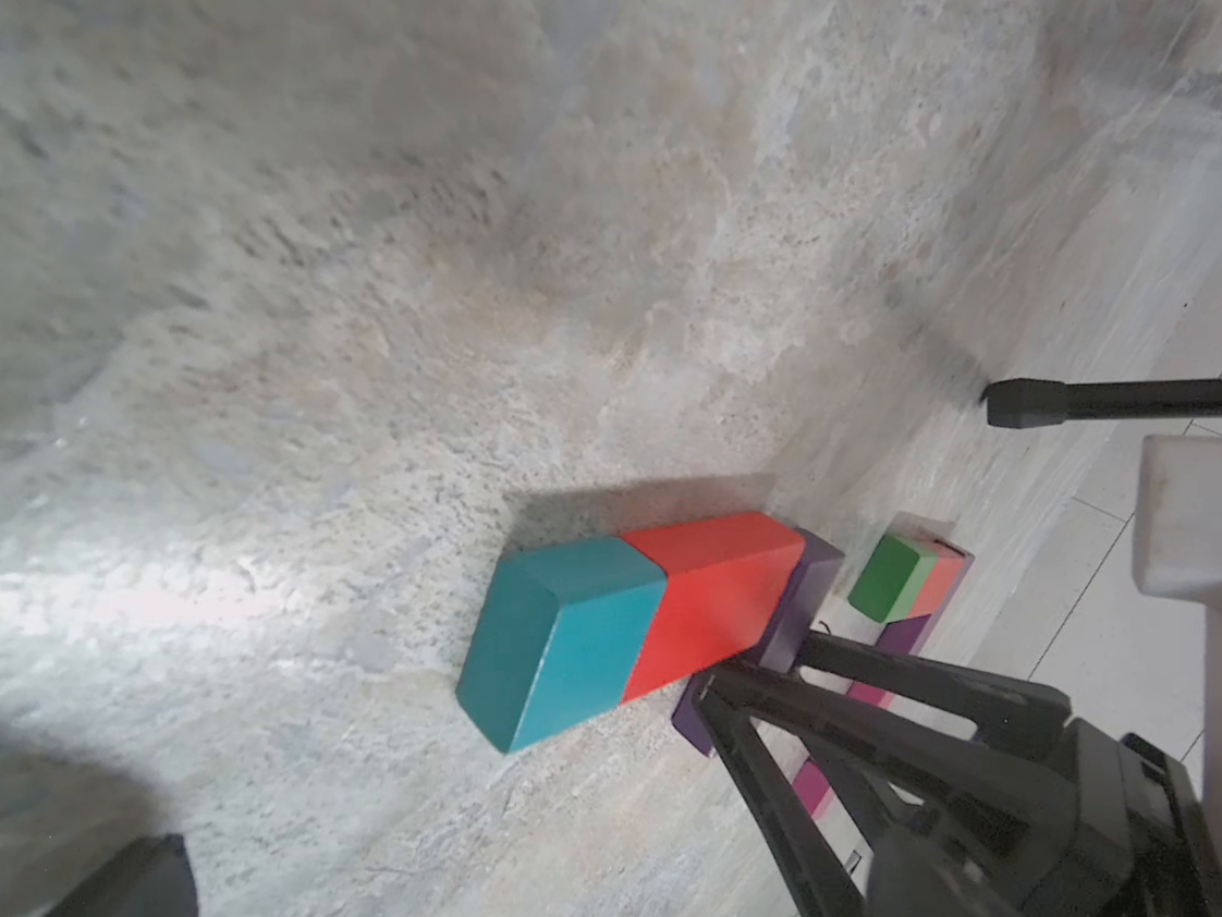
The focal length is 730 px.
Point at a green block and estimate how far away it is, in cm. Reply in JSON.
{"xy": [901, 565], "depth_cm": 27.3}
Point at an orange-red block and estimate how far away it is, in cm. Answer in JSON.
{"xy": [726, 561], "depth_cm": 14.6}
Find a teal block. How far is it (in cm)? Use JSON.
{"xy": [574, 597], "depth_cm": 11.4}
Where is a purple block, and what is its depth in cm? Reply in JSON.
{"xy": [792, 624], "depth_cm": 19.4}
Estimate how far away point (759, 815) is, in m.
0.185
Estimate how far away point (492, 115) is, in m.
0.083
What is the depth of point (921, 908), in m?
0.080
